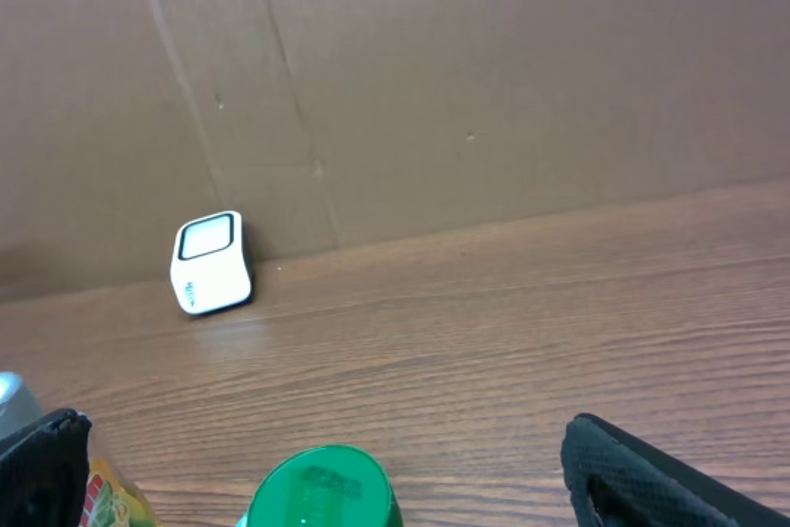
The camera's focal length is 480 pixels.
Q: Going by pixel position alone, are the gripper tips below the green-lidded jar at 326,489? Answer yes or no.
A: no
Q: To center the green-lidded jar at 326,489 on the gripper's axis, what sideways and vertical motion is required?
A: 0.5 cm to the left, 10.8 cm down
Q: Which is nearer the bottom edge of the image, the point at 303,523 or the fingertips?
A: the point at 303,523
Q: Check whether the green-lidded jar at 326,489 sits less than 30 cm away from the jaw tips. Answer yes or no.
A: yes
